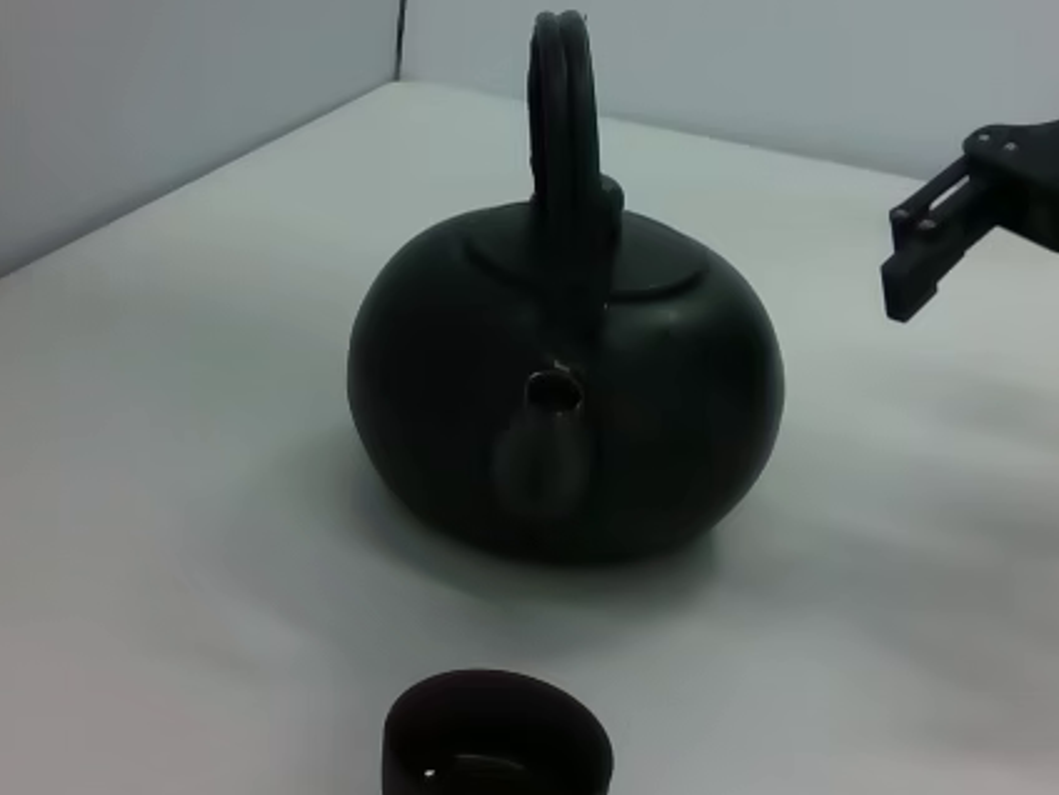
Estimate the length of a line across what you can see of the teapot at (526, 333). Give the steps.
Real span ≈ 11.5 cm
Opposite edges: (362, 438), (683, 235)
Span in the image = √((683 - 362)² + (438 - 235)²) = 380 px
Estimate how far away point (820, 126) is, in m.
0.871
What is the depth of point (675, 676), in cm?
41.3
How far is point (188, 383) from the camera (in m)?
0.545
